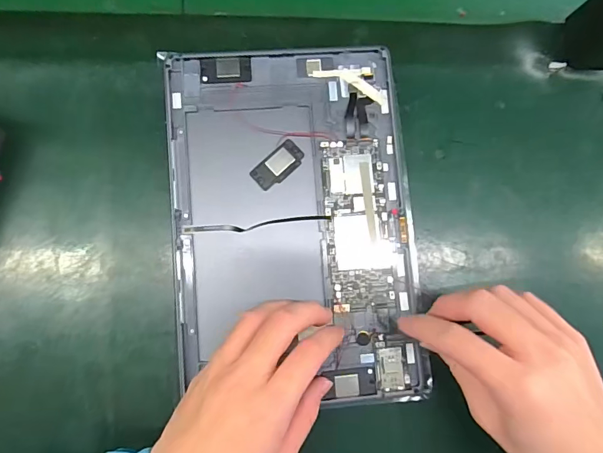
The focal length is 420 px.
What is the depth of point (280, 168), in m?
0.303
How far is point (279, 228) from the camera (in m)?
0.298
